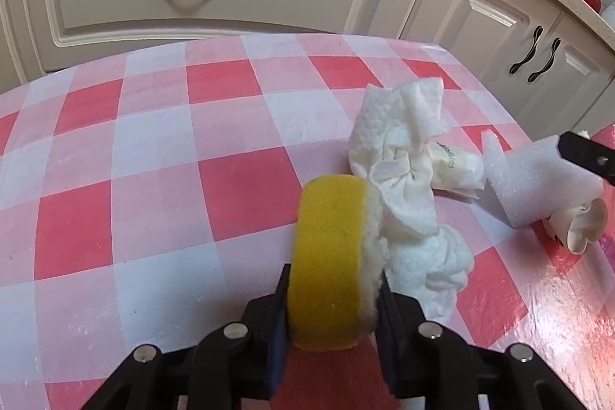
> How wide does the hand have to open to take the yellow sponge at pixel column 339, row 260? Roughly is fine.
3 centimetres
